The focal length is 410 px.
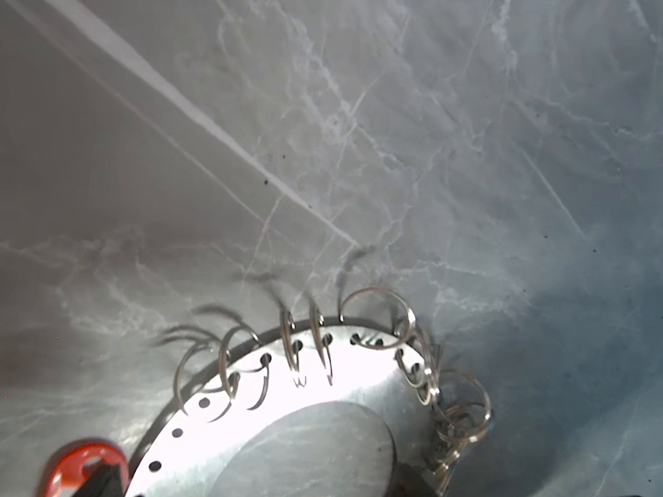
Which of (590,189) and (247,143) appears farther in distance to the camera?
(590,189)

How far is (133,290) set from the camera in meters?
0.10

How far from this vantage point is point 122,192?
97mm

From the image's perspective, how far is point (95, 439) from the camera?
0.11 m

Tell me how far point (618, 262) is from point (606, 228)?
0.02 m

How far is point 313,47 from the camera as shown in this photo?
116mm

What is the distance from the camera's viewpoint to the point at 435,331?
0.17 meters

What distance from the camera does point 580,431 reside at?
257 millimetres

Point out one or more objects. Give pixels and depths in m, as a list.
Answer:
- red tag (78, 463): 0.105 m

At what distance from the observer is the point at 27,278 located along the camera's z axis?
89 mm

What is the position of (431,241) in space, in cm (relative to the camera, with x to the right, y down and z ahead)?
(3.5, -0.2, 16.0)

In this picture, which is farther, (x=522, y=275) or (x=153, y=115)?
(x=522, y=275)

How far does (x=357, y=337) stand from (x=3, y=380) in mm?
110

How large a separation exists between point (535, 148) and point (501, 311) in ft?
0.21

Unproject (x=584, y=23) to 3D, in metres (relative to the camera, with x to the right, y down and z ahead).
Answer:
(0.091, -0.078, 0.173)

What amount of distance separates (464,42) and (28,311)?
0.495 ft

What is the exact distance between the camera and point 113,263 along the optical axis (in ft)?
0.33

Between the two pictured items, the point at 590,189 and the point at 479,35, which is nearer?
the point at 479,35
